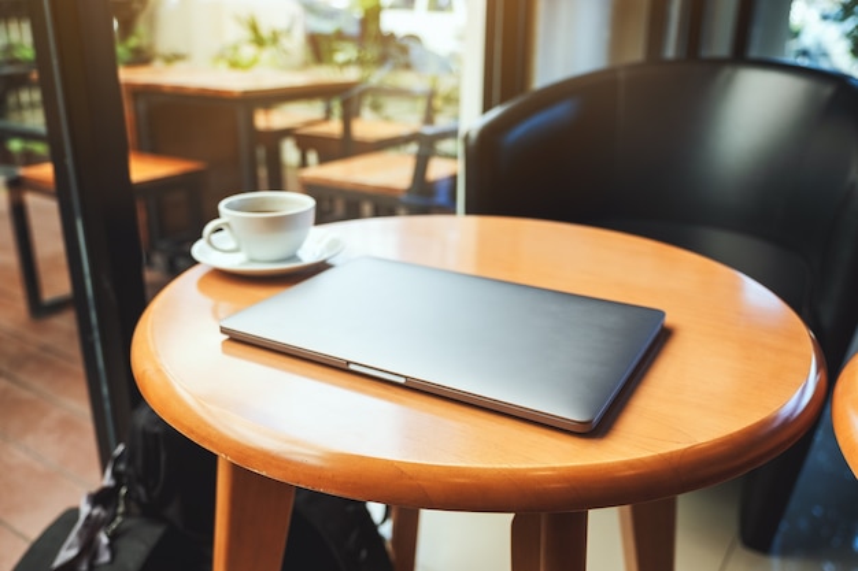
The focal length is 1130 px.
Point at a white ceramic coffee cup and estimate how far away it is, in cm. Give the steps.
Location: (262, 223)
Edges: (203, 233), (314, 217)
Apparent size = sqrt((314 - 203)^2 + (233 - 217)^2) = 112 px
Actual size: about 11.0 cm
Distance = focal length * actual size / apparent size = 1130 * 11.0 / 112 = 111.0 cm
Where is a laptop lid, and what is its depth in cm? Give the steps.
Location: (459, 336)
Edges: (225, 319), (640, 364)
Apparent size = sqrt((640 - 225)^2 + (364 - 319)^2) = 417 px
Actual size: about 35.6 cm
Distance = focal length * actual size / apparent size = 1130 * 35.6 / 417 = 96.5 cm
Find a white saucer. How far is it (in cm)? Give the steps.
Location: (288, 266)
Edges: (195, 259), (341, 251)
Apparent size = sqrt((341 - 195)^2 + (259 - 251)^2) = 146 px
Actual size: about 14.9 cm
Distance = focal length * actual size / apparent size = 1130 * 14.9 / 146 = 115.3 cm
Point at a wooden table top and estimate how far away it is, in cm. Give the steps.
Location: (477, 451)
Edges: (137, 379), (823, 374)
Apparent size = sqrt((823 - 137)^2 + (379 - 374)^2) = 686 px
Actual size: about 55.1 cm
Distance = focal length * actual size / apparent size = 1130 * 55.1 / 686 = 90.8 cm
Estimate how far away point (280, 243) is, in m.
1.112
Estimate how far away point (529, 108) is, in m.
1.659
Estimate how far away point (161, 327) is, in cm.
102.3
